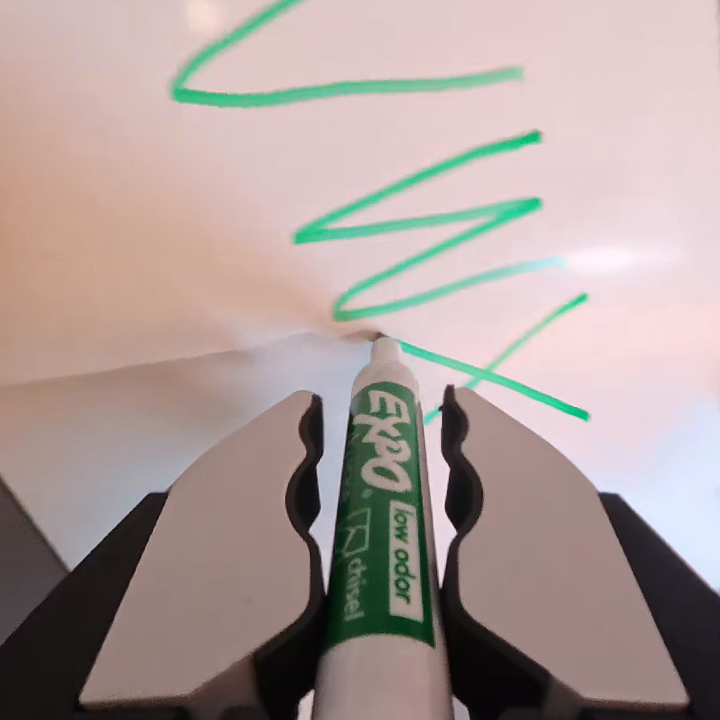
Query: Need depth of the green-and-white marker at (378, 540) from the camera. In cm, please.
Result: Roughly 7.9 cm.
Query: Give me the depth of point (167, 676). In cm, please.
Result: Looks like 6.1 cm.
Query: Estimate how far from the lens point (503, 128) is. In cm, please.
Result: About 15.1 cm.
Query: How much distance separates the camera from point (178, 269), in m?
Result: I'd say 0.152 m.
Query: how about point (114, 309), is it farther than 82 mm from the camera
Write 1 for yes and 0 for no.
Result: 1
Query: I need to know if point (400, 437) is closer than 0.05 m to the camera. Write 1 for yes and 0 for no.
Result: 0
